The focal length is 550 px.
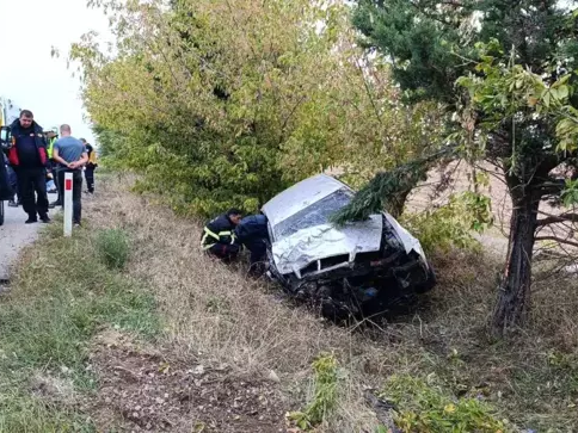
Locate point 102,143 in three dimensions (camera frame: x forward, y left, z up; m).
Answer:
(26.41, 8.81, 3.44)

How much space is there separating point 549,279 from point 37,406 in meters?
5.86

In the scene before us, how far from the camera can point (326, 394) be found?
3.63 m

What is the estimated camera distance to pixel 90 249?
6.56 metres

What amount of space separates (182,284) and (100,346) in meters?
1.76

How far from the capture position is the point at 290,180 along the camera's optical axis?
939 centimetres

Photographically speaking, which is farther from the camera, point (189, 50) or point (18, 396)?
point (189, 50)

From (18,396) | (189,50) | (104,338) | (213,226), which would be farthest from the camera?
(189,50)

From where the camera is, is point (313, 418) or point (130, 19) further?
point (130, 19)

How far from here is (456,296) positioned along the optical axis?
23.8 ft

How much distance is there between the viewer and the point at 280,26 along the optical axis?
27.4 ft

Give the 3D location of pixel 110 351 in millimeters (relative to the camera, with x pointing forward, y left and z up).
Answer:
(4114, 1311, -994)

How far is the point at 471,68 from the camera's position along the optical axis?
16.3ft

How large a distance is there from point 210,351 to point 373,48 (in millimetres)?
3631

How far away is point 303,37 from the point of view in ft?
28.3

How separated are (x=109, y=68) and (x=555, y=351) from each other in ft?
28.9

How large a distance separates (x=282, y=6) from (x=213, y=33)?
127 cm

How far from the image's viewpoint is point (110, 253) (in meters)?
6.41

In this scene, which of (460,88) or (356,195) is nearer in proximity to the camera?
(460,88)

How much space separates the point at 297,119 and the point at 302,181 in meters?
1.27

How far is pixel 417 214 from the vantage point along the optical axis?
804 cm

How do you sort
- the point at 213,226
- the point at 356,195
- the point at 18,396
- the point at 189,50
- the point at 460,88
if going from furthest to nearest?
the point at 189,50 > the point at 213,226 > the point at 356,195 > the point at 460,88 > the point at 18,396

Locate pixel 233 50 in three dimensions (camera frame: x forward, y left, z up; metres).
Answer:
(8.73, 0.87, 2.62)
